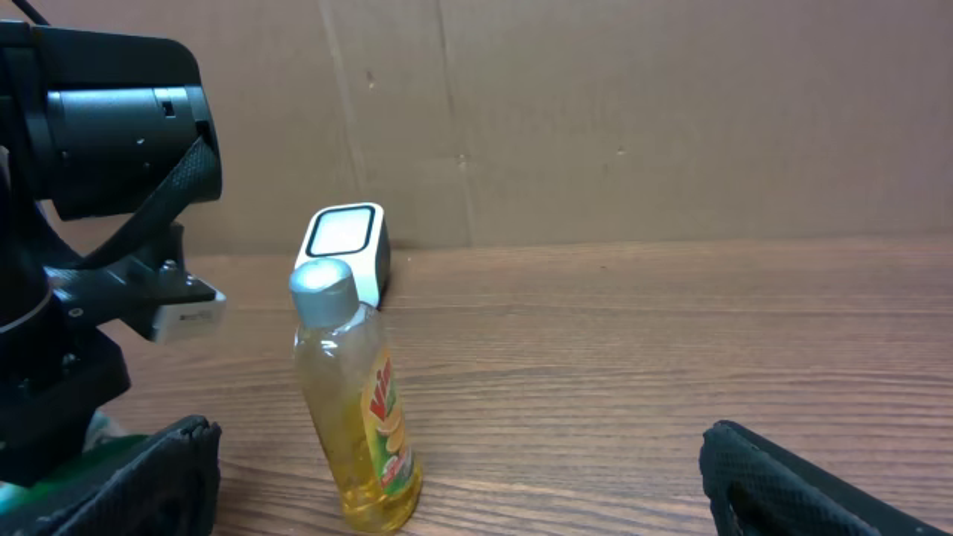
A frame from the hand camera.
Laterally, the bottle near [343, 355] lies away from the gripper tips by 65 mm to the left.
The approach depth from the fingertips to the bottle is about 129 mm.
